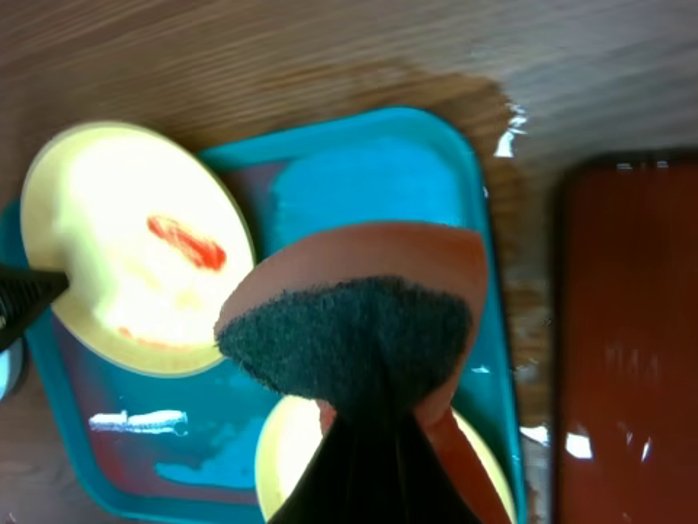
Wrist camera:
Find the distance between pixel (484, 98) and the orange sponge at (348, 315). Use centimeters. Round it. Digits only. 22
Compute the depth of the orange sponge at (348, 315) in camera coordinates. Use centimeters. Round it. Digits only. 8
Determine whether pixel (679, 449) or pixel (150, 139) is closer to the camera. pixel (679, 449)
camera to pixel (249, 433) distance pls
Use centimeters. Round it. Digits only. 38
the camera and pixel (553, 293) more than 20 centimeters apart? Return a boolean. True
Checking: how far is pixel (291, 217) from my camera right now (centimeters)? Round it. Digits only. 32
